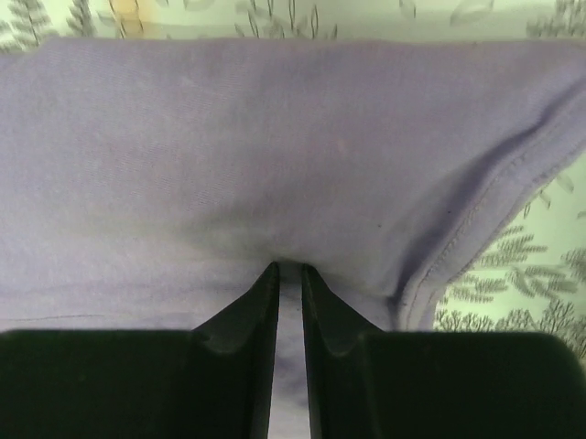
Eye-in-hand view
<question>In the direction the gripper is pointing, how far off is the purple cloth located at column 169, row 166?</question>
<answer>1.6cm</answer>
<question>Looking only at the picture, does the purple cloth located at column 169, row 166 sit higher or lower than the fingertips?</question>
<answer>Higher</answer>
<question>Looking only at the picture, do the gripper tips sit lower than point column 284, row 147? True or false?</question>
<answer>True</answer>
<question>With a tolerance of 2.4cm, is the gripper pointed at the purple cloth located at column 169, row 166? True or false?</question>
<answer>False</answer>
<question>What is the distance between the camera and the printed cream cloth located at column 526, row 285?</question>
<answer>14.5cm</answer>
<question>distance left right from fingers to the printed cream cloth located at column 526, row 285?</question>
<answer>Right 9.6cm</answer>
